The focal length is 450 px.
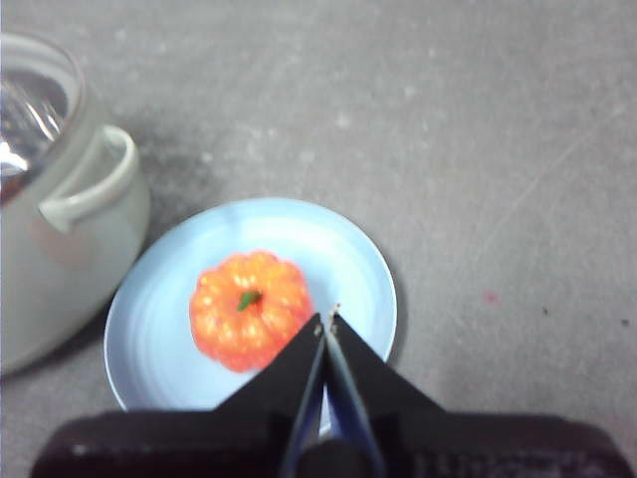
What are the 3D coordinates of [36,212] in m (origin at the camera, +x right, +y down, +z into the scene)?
(-0.161, -0.014, 0.251)

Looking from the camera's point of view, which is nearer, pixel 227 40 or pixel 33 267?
pixel 33 267

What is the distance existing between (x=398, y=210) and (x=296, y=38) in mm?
318

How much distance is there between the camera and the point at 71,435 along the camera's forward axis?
0.053 meters

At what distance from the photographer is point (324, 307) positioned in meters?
0.335

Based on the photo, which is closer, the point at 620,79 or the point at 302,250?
the point at 302,250

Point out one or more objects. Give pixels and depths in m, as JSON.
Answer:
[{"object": "blue plate", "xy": [158, 339], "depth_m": 0.324}, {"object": "pumpkin", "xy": [249, 309], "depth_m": 0.275}]

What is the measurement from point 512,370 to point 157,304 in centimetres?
25.7

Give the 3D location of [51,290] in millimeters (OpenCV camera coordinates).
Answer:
(-170, 33, 278)

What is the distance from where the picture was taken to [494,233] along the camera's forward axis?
0.369m

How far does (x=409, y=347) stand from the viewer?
314mm

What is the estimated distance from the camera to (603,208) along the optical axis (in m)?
0.377

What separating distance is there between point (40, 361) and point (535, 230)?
391 mm

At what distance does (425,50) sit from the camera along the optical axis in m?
0.543

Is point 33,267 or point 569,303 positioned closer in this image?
point 33,267

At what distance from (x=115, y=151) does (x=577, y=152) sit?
392mm

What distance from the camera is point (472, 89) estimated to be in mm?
489

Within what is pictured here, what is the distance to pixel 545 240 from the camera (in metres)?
0.361
